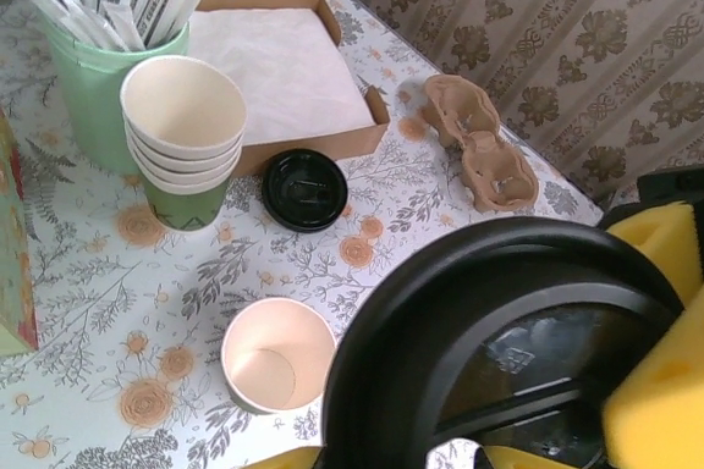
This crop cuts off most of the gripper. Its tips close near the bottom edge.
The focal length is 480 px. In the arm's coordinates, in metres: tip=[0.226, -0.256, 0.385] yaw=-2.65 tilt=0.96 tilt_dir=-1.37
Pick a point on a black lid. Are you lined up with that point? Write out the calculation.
Black lid: pixel (489, 342)
Spot straight below the gripper: (404, 467)
Gap right in the picture ≈ 0.010 m
Gap up in the picture ≈ 0.020 m
Picture right, in the arm's axes = (cos(yaw), sin(yaw)) = (cos(-2.65), sin(-2.65)) = (-0.882, -0.472)
Picture up, in the arm's axes = (-sin(yaw), cos(yaw)) = (0.472, -0.882)
Move = gap right × picture right + gap up × picture up = 0.010 × (-0.882, -0.472) + 0.020 × (0.472, -0.882) = (0.001, -0.022) m
Target = tip + move = (0.226, -0.256) + (0.001, -0.022) = (0.227, -0.278) m
Length of the move = √(0.001² + (-0.022)²) = 0.022 m
Lined up (within 0.02 m)? 0.022 ≥ 0.02, so no
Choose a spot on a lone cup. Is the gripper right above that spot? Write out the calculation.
Lone cup: pixel (279, 360)
Spot straight below the gripper: (404, 467)
Gap right in the picture ≈ 0.020 m, after correcting for the viewing angle (in raw pixels, the point is left of the landing spot)
Gap up in the picture ≈ 0.135 m
Picture right, in the arm's axes = (cos(yaw), sin(yaw)) = (cos(-2.65), sin(-2.65)) = (-0.882, -0.472)
Picture up, in the arm's axes = (-sin(yaw), cos(yaw)) = (0.472, -0.882)
Move = gap right × picture right + gap up × picture up = 0.020 × (-0.882, -0.472) + 0.135 × (0.472, -0.882) = (0.046, -0.129) m
Target = tip + move = (0.226, -0.256) + (0.046, -0.129) = (0.272, -0.385) m
Length of the move = √(0.046² + (-0.129)²) = 0.137 m
Lined up (within 0.02 m)? 0.137 ≥ 0.02, so no
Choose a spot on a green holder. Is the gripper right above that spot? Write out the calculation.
Green holder: pixel (104, 92)
Spot straight below the gripper: (404, 467)
Gap right in the picture ≈ -0.154 m
Gap up in the picture ≈ 0.303 m
Picture right, in the arm's axes = (cos(yaw), sin(yaw)) = (cos(-2.65), sin(-2.65)) = (-0.882, -0.472)
Picture up, in the arm's axes = (-sin(yaw), cos(yaw)) = (0.472, -0.882)
Move = gap right × picture right + gap up × picture up = -0.154 × (-0.882, -0.472) + 0.303 × (0.472, -0.882) = (0.279, -0.195) m
Target = tip + move = (0.226, -0.256) + (0.279, -0.195) = (0.505, -0.451) m
Length of the move = √(0.279² + (-0.195)²) = 0.340 m
Lined up (within 0.02 m)? 0.340 ≥ 0.02, so no
